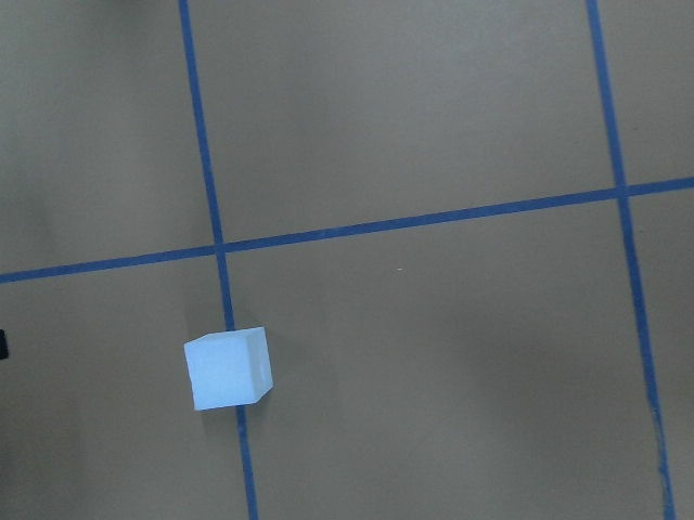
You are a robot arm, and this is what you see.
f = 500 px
Q: gripper aperture needed for the blue block located at (230, 373) in cm?
A: 7.6 cm
